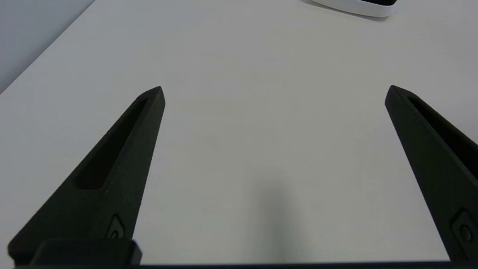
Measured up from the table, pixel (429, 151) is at 10.9 centimetres.
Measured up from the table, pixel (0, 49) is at 3.0 centimetres.
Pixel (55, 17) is 1.9 centimetres above the table.
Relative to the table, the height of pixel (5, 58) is 1.9 centimetres.
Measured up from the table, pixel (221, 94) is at 0.0 centimetres.
